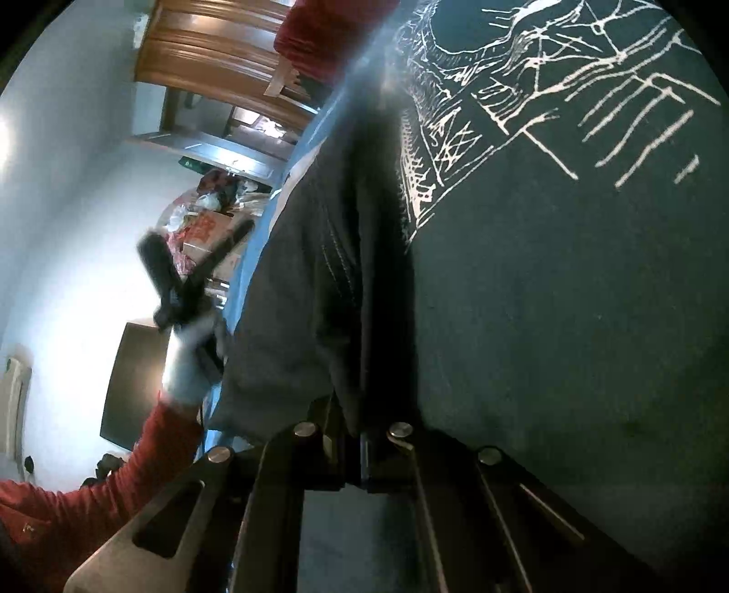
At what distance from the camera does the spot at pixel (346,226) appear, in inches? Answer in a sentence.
The range from the camera to the spot at pixel (346,226) is 5.4 inches.
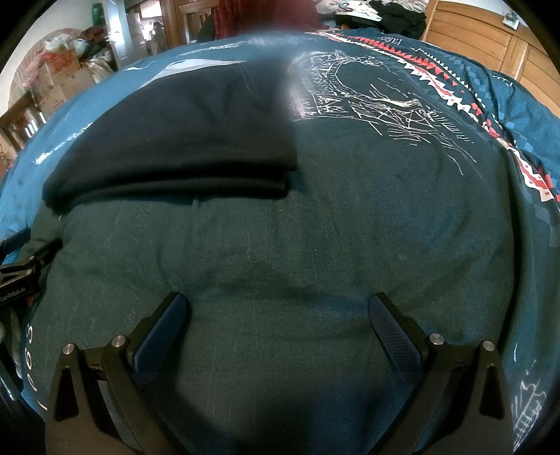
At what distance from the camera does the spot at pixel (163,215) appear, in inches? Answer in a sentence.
The range from the camera to the spot at pixel (163,215) is 4.8 inches.
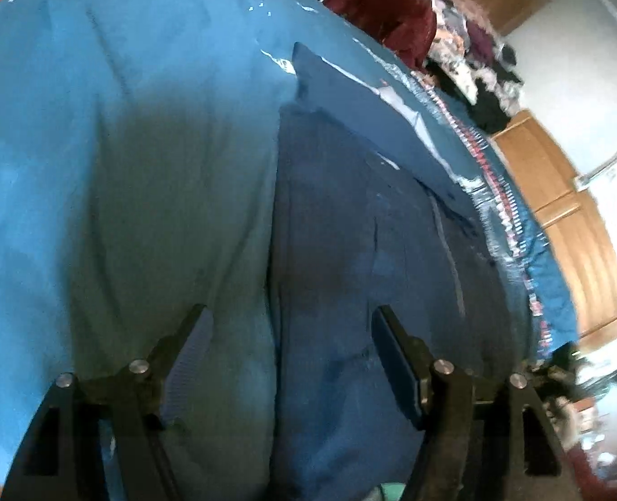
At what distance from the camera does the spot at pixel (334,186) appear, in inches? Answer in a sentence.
The range from the camera to the spot at pixel (334,186) is 7.9 inches.
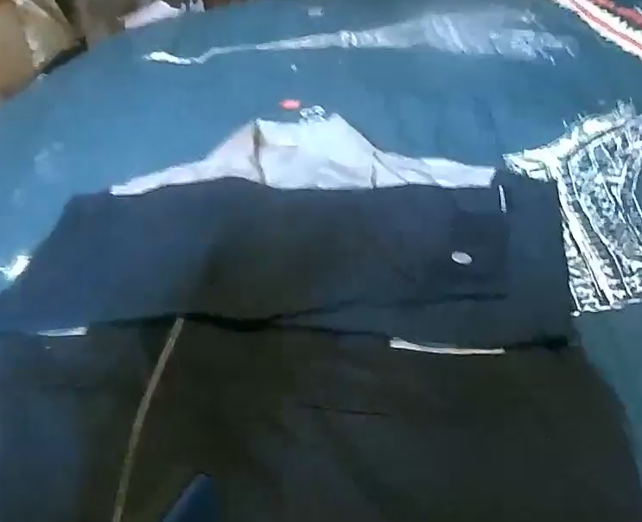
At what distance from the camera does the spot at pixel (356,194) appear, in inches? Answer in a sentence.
The range from the camera to the spot at pixel (356,194) is 19.6 inches.
